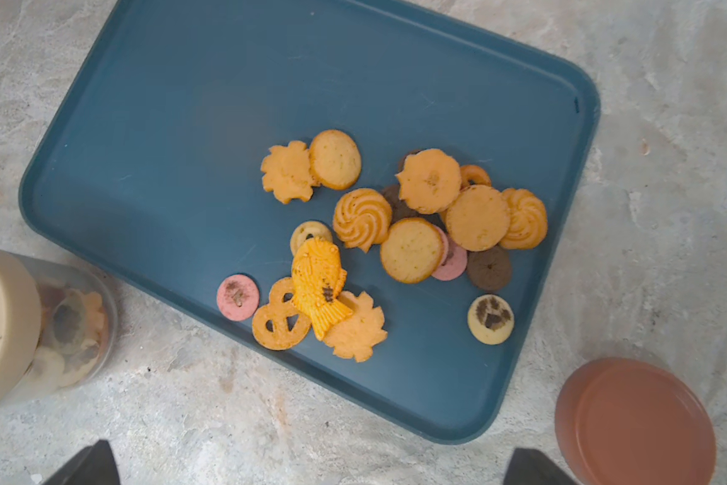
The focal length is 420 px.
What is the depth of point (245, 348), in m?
0.307
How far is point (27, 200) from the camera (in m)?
0.337
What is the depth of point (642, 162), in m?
0.306
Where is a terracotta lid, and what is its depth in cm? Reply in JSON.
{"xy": [632, 420], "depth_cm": 26.0}
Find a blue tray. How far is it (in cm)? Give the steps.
Position in the image: (245, 53)
Edges: (92, 47), (545, 274)
Size in the image = sqrt((545 - 92)**2 + (274 - 47)**2) = 507 px
Physical size ~ 39.0 cm
Depth = focal length * physical size / size in the image = 420 * 39.0 / 507 = 32.3 cm
